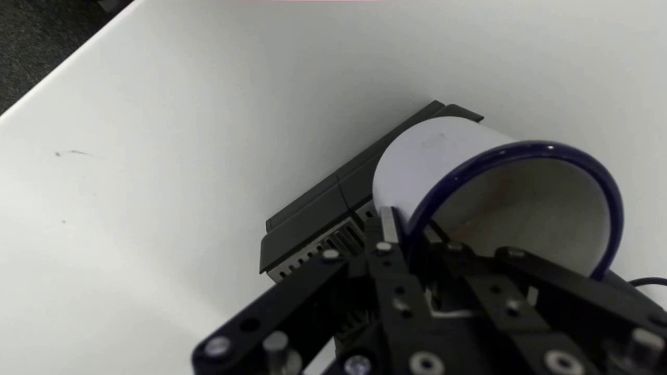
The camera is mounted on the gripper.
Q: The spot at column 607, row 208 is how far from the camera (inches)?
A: Estimated at 6.2 inches.
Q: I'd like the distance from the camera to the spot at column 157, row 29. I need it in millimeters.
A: 233 millimeters or so.
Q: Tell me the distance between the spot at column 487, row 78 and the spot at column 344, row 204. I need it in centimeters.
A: Straight line: 15.4 centimeters.
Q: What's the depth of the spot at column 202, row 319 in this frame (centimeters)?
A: Roughly 33.1 centimeters from the viewpoint.
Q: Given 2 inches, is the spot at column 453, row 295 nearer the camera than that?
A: nope
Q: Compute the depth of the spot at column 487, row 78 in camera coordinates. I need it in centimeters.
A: It's about 27.5 centimeters away.
